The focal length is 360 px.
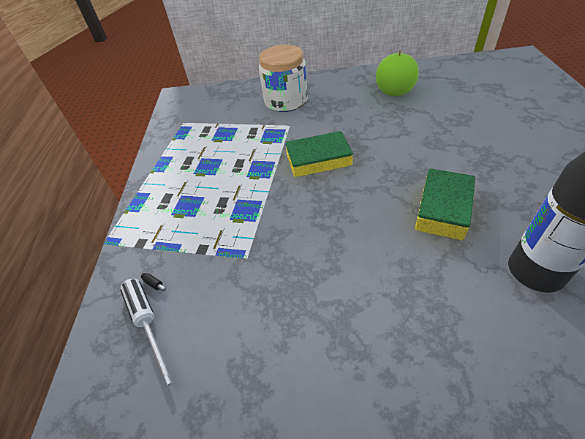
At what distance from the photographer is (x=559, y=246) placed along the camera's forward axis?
0.34m

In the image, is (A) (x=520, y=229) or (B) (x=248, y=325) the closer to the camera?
(B) (x=248, y=325)

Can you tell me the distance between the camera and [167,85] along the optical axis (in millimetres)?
2340

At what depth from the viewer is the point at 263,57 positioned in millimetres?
634

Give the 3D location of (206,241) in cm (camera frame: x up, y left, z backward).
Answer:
(-3.0, 11.6, -48.5)

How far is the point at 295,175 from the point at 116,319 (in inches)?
12.20

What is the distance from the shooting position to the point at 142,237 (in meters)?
0.50

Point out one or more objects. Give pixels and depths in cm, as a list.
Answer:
- screwdriver (142, 317): 39.4 cm
- sponge (319, 154): 54.7 cm
- plug (153, 282): 43.5 cm

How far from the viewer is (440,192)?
46.3 cm

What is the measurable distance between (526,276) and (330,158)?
0.959 feet

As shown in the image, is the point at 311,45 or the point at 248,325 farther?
the point at 311,45

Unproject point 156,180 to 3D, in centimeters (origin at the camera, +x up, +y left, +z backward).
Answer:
(6.4, 22.1, -58.1)

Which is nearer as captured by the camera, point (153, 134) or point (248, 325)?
point (248, 325)

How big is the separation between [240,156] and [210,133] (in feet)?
0.32

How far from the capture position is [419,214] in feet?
1.45

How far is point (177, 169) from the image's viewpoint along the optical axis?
0.59m

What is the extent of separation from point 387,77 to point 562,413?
53.9cm

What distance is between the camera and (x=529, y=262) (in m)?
0.38
